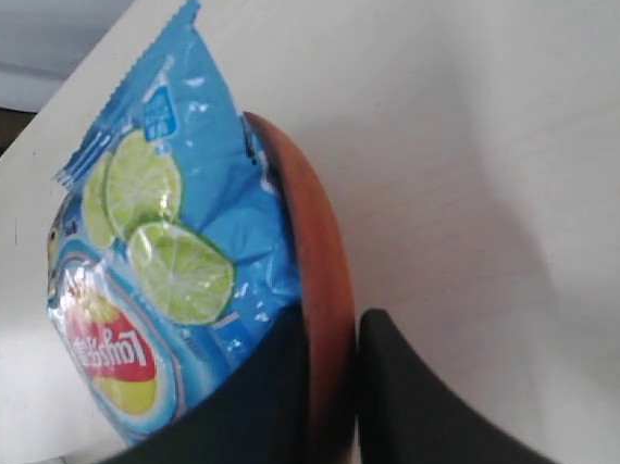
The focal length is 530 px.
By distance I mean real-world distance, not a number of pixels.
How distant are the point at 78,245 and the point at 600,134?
0.426 ft

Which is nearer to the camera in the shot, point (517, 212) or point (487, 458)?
point (487, 458)

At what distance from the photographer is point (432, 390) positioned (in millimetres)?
83

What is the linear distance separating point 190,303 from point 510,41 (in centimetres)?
10.4

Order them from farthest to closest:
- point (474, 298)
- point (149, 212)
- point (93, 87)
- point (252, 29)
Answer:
point (93, 87)
point (252, 29)
point (474, 298)
point (149, 212)

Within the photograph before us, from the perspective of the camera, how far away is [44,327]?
1.227ft

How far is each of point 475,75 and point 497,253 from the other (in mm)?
49

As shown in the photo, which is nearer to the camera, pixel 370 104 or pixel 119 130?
pixel 119 130

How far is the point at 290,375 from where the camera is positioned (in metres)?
0.087

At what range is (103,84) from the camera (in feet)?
0.999

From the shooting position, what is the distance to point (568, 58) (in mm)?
128

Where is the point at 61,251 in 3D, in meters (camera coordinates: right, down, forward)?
(-0.066, 0.005, 0.145)

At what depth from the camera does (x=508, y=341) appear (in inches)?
5.53

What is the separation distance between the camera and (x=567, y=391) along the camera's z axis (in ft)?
0.428

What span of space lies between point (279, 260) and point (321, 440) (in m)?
0.034

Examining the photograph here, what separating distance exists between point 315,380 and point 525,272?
68 millimetres

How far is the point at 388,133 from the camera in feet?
0.545

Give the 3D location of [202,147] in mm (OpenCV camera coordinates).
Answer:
(-23, -18, 115)

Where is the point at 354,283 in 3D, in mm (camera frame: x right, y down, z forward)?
(15, 17, 177)

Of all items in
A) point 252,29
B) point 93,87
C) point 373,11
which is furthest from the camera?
point 93,87

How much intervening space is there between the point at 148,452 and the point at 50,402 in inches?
13.85

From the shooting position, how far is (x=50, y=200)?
1.192 feet

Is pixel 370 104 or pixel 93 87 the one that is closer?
pixel 370 104
